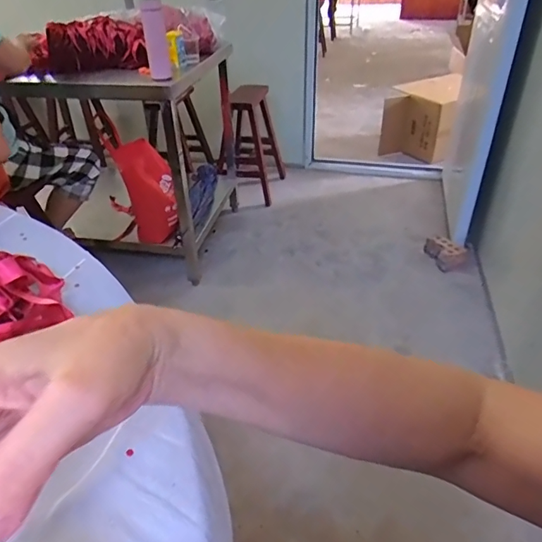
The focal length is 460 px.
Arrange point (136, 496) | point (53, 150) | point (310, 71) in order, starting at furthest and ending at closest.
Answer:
point (310, 71) → point (53, 150) → point (136, 496)

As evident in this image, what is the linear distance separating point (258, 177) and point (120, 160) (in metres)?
0.792

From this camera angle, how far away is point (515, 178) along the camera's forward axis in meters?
1.140

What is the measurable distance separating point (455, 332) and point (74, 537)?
1.730 metres

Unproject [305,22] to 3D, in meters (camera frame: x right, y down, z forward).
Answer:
(0.154, -1.119, 2.073)

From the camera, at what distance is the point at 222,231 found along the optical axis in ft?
7.262

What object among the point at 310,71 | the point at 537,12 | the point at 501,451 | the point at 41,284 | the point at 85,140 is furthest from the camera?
the point at 85,140

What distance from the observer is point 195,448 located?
336 millimetres

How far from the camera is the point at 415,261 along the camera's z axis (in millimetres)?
2050

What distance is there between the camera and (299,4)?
79.84 inches

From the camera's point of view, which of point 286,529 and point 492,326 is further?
point 492,326

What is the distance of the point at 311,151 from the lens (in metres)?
2.606

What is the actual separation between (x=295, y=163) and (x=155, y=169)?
1.079 metres

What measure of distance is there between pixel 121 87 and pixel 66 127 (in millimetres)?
1407

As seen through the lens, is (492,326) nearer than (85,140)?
Yes

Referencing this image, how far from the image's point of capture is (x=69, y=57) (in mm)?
1482

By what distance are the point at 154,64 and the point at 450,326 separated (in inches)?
55.62

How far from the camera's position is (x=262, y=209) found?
7.499ft

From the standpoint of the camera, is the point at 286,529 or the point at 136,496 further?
the point at 286,529

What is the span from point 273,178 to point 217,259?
29.03 inches

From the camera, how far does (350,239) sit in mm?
2124

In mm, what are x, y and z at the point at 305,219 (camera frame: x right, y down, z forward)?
(162, -239, 2151)

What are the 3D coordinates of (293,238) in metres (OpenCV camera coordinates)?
(0.099, -0.147, 2.067)
